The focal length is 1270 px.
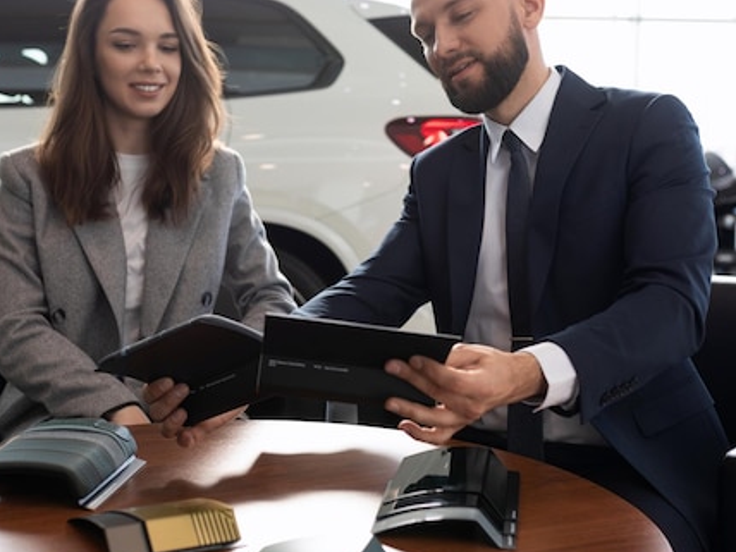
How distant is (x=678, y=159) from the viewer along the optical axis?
6.54ft

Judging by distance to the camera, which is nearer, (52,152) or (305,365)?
(305,365)

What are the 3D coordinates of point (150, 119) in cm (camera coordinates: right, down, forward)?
(-44, -32, 254)

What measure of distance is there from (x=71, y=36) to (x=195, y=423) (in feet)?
3.55

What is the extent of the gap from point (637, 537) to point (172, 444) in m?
0.72

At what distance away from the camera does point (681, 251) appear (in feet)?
6.31

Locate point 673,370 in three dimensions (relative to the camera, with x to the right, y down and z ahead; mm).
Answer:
(469, 145, 1966)

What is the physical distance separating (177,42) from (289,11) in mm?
1501

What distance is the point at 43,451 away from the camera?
1.54 m

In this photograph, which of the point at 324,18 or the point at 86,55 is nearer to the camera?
the point at 86,55

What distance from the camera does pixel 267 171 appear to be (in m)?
3.84

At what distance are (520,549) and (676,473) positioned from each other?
621 mm

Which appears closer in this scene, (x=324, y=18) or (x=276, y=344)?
(x=276, y=344)

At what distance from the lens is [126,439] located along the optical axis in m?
1.65

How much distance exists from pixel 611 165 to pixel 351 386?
702 millimetres

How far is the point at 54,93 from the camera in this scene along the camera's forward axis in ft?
8.46

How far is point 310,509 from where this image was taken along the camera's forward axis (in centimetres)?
151

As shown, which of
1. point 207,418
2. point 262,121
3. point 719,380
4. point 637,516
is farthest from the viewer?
point 262,121

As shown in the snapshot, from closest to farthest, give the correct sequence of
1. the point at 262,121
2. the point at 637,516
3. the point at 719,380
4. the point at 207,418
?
the point at 637,516, the point at 207,418, the point at 719,380, the point at 262,121

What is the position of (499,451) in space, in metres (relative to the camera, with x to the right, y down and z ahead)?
(0.18, 0.24, 1.78)

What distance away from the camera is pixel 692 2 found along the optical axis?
8.86m

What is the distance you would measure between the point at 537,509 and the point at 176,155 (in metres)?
1.24

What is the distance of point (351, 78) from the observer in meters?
3.91
